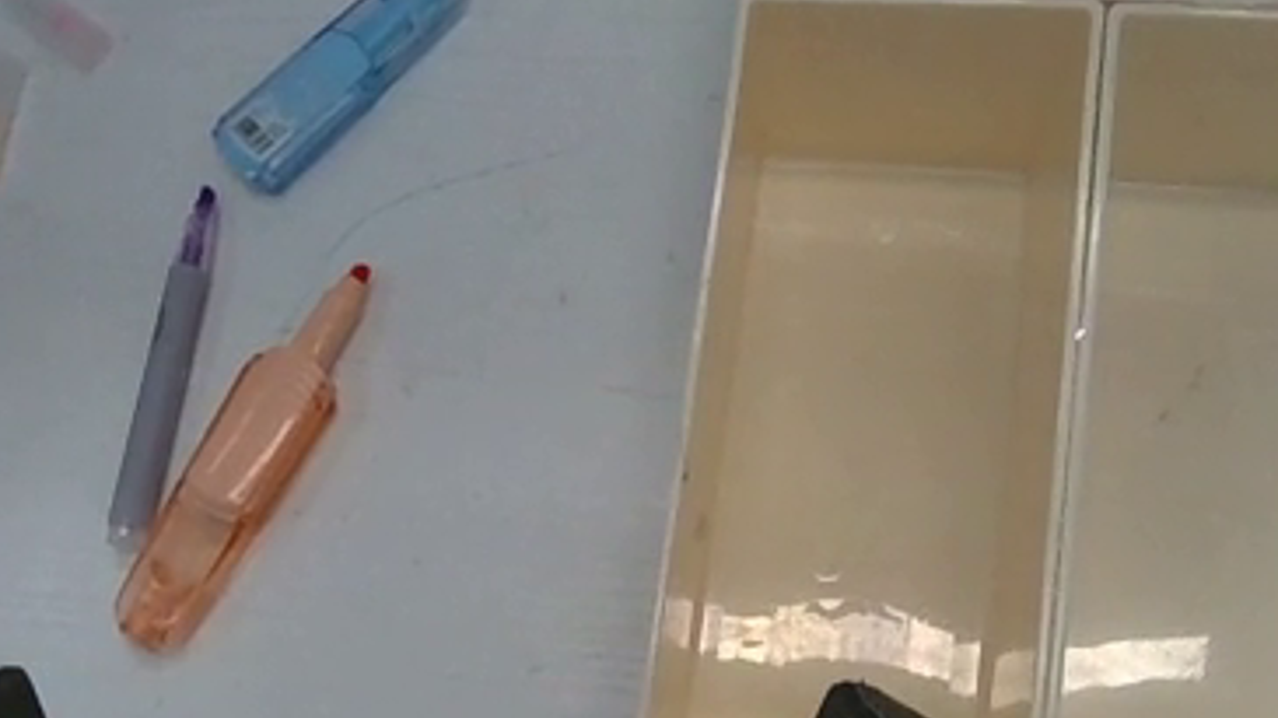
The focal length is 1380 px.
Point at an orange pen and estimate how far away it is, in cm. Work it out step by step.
Pixel: (278, 411)
Endpoints: (140, 645), (361, 267)
Size in the image = sqrt((361 - 140)^2 + (645 - 267)^2) = 438 px
Real size: about 11.7 cm
Distance from the camera = focal length * real size / size in the image = 1380 * 11.7 / 438 = 36.9 cm
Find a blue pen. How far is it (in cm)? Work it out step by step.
Pixel: (362, 54)
Endpoints: (317, 35), (374, 101)
Size in the image = sqrt((374 - 317)^2 + (101 - 35)^2) = 87 px
Real size: about 2.5 cm
Distance from the camera = focal length * real size / size in the image = 1380 * 2.5 / 87 = 39.7 cm
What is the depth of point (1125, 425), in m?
0.33
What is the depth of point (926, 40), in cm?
29.8
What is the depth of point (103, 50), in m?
0.41
